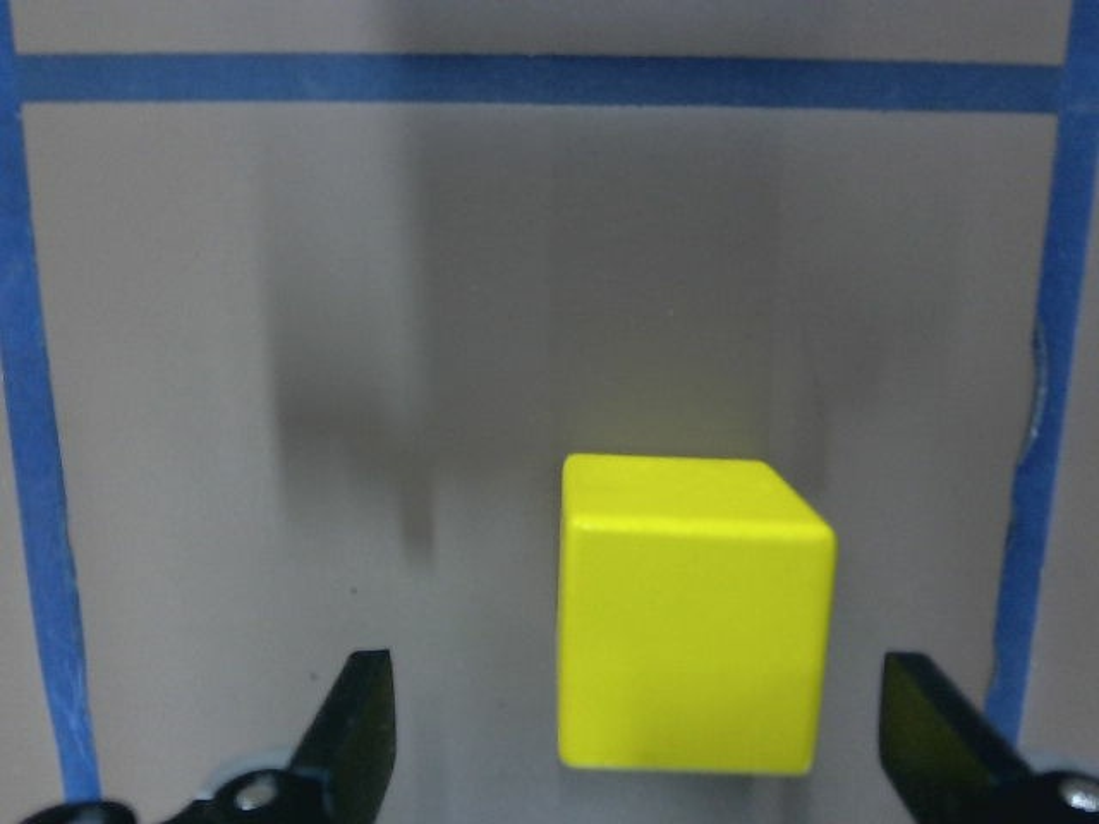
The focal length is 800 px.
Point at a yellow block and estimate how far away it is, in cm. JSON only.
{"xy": [694, 618], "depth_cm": 14.3}
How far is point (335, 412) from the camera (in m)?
0.188
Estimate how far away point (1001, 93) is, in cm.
17.1
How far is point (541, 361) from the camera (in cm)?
18.5
